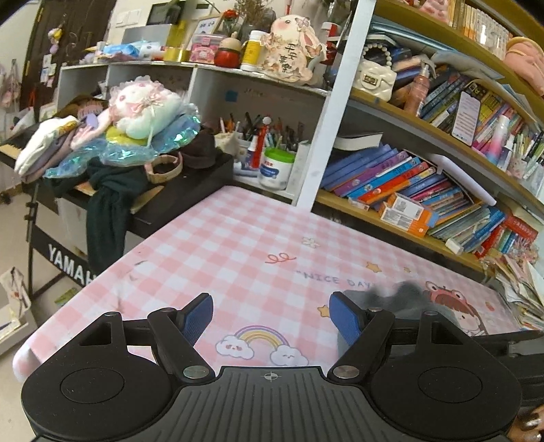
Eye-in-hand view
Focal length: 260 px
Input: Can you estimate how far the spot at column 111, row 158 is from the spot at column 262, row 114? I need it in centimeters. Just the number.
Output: 60.1
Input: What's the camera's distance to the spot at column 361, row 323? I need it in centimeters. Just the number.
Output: 8.9
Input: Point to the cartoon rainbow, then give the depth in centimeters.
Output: column 260, row 334, 27.5 cm
